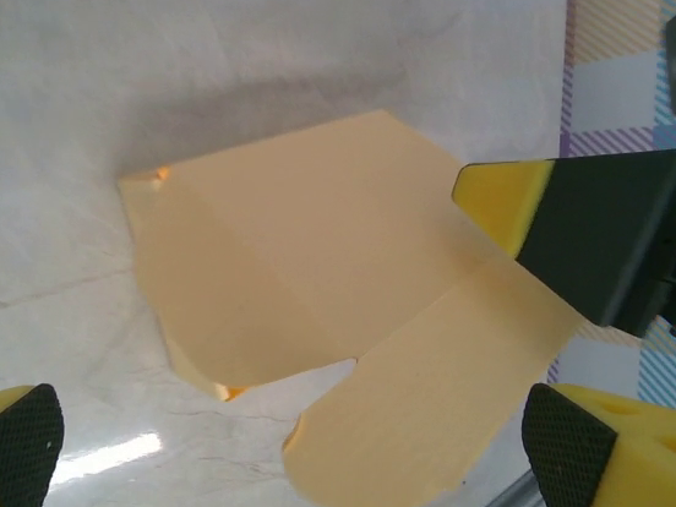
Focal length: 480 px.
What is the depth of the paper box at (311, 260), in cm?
17.2
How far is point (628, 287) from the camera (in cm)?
15.3
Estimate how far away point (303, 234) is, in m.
0.178
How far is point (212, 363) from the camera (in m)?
0.155
